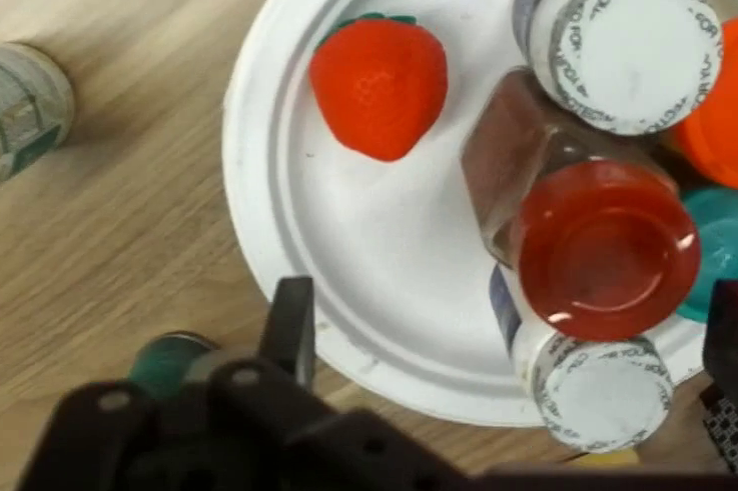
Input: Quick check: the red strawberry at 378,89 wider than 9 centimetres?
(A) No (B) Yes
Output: (A) No
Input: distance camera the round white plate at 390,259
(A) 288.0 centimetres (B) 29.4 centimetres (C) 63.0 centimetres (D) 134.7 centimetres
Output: (B) 29.4 centimetres
